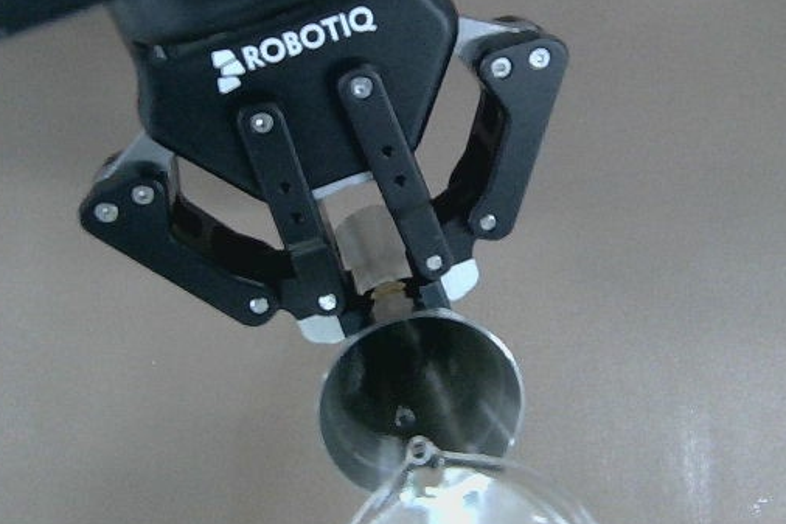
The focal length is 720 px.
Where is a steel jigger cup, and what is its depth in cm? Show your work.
Position in the image: (426, 373)
Opposite edges: (321, 420), (518, 369)
Span in the image = √((518 − 321)² + (420 − 369)²) = 203 px
Actual span ≈ 4.7 cm
Depth = focal length × actual span ÷ span in the image = 720 × 4.7 ÷ 203 = 16.7 cm
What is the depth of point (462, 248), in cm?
20.1
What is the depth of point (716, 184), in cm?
38.2
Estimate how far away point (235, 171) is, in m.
0.181
